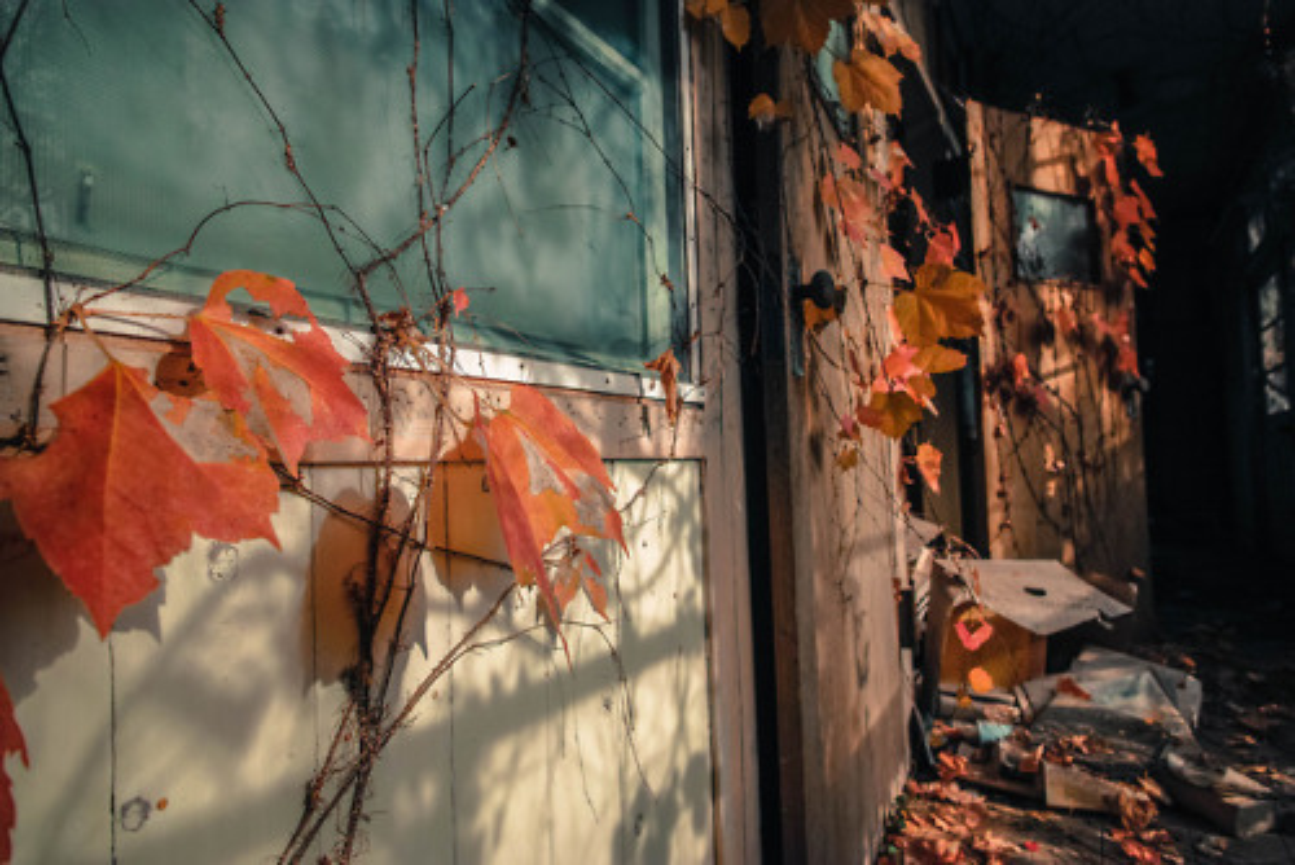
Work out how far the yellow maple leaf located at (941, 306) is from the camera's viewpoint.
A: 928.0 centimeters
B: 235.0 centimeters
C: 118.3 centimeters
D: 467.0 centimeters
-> C
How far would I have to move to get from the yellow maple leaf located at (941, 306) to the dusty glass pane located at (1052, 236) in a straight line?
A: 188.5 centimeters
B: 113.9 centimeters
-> A
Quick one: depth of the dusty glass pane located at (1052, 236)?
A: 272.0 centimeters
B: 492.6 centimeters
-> A
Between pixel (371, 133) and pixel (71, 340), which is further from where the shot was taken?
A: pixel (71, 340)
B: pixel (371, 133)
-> B
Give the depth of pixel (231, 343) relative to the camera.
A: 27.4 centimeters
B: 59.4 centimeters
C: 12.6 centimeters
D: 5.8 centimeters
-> B
